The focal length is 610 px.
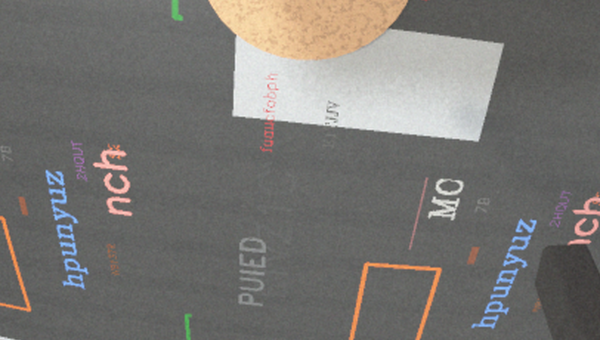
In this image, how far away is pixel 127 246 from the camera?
0.39 m

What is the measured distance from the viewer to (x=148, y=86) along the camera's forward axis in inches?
12.53

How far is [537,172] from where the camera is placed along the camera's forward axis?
0.33 m

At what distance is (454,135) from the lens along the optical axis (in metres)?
0.32

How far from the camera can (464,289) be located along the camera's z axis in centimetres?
39.0

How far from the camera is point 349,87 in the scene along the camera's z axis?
12.26 inches

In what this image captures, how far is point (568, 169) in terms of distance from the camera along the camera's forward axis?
1.089 ft

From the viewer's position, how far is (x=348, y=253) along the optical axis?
377mm

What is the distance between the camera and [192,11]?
292mm
